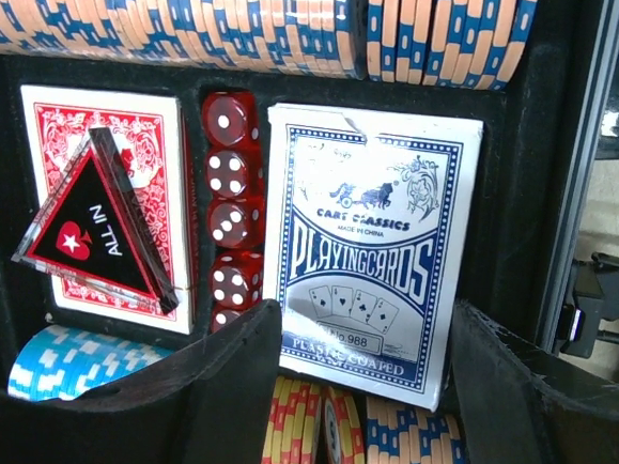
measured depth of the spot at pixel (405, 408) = 6.3 inches
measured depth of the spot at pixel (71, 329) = 8.3 inches
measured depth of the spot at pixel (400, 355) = 5.8 inches
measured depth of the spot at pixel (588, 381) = 2.9 inches
